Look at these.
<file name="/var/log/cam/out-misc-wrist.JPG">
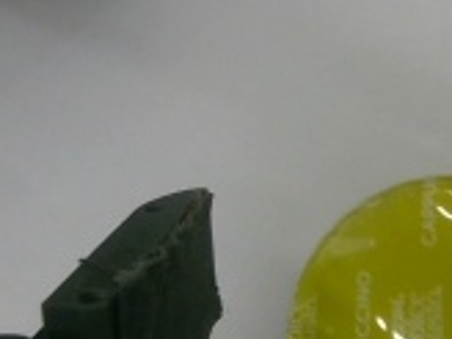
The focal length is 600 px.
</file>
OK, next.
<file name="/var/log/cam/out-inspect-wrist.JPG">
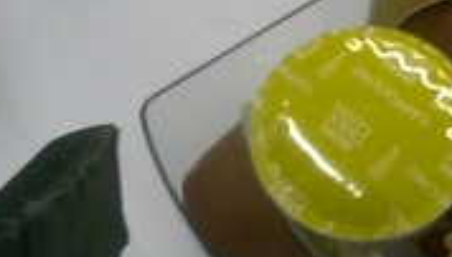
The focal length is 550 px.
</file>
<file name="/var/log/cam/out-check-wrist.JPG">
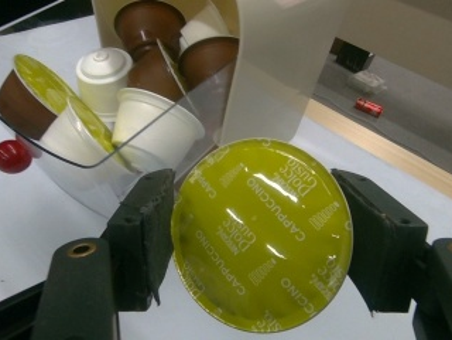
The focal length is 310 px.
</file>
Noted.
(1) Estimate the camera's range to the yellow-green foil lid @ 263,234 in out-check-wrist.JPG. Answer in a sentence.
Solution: The yellow-green foil lid @ 263,234 in out-check-wrist.JPG sits 80 mm from the camera.
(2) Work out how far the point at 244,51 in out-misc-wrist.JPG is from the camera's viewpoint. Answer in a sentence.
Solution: From where the picture was taken, the point at 244,51 in out-misc-wrist.JPG is about 170 mm away.
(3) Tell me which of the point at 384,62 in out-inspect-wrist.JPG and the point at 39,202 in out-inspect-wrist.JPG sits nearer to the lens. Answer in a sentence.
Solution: For the point at 384,62 in out-inspect-wrist.JPG versus the point at 39,202 in out-inspect-wrist.JPG, closer to the camera is the point at 39,202 in out-inspect-wrist.JPG.
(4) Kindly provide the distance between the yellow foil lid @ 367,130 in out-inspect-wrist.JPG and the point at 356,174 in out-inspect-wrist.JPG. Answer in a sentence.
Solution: distance from the yellow foil lid @ 367,130 in out-inspect-wrist.JPG to the point at 356,174 in out-inspect-wrist.JPG is roughly 10 mm
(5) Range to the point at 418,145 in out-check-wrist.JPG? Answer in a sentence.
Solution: The range from the camera to the point at 418,145 in out-check-wrist.JPG is 1555 mm.
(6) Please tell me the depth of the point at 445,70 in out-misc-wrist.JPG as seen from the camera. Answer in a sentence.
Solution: By my estimate, the point at 445,70 in out-misc-wrist.JPG is 158 mm from the camera.
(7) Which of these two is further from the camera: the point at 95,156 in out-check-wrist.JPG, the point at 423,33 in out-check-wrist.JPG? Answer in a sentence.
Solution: Comparing the point at 423,33 in out-check-wrist.JPG and the point at 95,156 in out-check-wrist.JPG, the more distant object is the point at 423,33 in out-check-wrist.JPG.
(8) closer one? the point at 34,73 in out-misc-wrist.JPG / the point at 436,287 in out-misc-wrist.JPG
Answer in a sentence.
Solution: Between the point at 34,73 in out-misc-wrist.JPG and the point at 436,287 in out-misc-wrist.JPG, the lens is nearest to the point at 436,287 in out-misc-wrist.JPG.
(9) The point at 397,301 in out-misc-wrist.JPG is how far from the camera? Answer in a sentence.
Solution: The depth of the point at 397,301 in out-misc-wrist.JPG is 92 mm.
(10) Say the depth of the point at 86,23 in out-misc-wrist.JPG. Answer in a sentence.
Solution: The point at 86,23 in out-misc-wrist.JPG lies at roughly 181 mm from the camera.
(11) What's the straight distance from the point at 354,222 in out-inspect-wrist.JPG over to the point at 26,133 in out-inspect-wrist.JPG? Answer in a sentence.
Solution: The point at 26,133 in out-inspect-wrist.JPG lies at a distance from the point at 354,222 in out-inspect-wrist.JPG of about 254 mm.
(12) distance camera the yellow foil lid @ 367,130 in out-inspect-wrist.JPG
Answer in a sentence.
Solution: The range from the camera to the yellow foil lid @ 367,130 in out-inspect-wrist.JPG is 124 mm.
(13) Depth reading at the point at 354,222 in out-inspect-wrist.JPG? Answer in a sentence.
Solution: The distance between the lens and the point at 354,222 in out-inspect-wrist.JPG is 120 mm.
